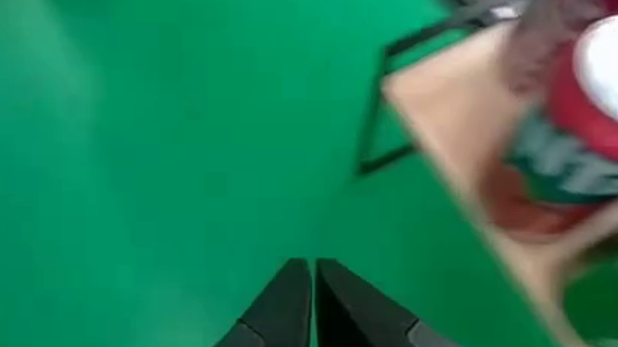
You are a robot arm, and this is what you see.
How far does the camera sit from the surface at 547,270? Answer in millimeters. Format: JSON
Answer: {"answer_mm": 284}
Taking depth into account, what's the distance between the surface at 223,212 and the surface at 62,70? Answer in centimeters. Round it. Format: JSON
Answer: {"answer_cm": 24}
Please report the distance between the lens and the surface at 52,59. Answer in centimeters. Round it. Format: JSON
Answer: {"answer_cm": 52}
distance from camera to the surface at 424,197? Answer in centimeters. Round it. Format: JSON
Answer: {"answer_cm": 46}
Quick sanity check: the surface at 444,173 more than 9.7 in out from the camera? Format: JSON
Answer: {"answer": true}
